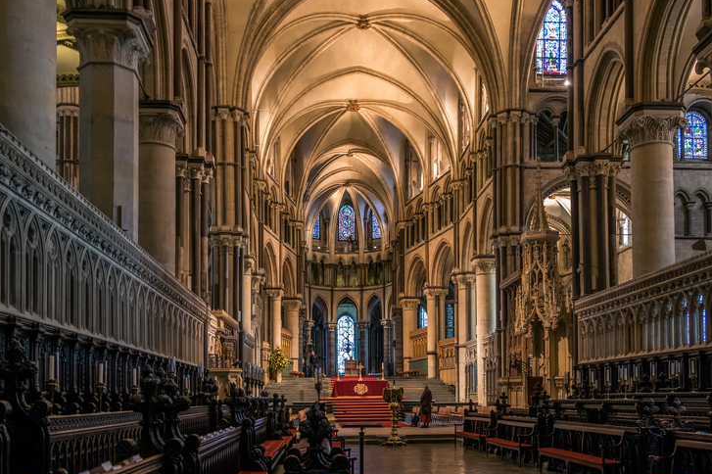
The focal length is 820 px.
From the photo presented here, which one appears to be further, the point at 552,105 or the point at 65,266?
the point at 552,105

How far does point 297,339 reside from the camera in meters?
47.4

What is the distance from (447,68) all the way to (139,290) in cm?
2321

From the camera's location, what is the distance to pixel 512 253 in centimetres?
2737

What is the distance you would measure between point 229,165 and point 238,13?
17.1 feet

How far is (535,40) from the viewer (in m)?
27.7

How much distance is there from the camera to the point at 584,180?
1949 centimetres

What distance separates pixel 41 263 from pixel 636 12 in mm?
12894

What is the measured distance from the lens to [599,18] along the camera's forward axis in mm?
18742

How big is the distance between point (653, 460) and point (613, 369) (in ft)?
30.0

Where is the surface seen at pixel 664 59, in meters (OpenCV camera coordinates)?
(5.95, -3.43, 15.70)

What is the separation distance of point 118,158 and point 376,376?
31.7 m

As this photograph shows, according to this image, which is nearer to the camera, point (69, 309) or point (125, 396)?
point (69, 309)

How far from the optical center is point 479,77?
32340mm

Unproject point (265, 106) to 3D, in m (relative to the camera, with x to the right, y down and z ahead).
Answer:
(-4.02, -5.84, 36.63)

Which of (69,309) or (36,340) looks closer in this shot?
(36,340)

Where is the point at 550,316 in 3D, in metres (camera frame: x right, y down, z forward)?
(4.92, 2.01, 20.54)

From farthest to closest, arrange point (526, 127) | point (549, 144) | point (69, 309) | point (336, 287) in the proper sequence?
point (336, 287), point (549, 144), point (526, 127), point (69, 309)

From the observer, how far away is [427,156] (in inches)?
1661

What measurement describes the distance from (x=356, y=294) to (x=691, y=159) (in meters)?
31.6

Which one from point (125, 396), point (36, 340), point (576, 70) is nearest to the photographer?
point (36, 340)

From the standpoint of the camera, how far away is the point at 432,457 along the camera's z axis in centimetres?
1428

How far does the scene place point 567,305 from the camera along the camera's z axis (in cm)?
2024
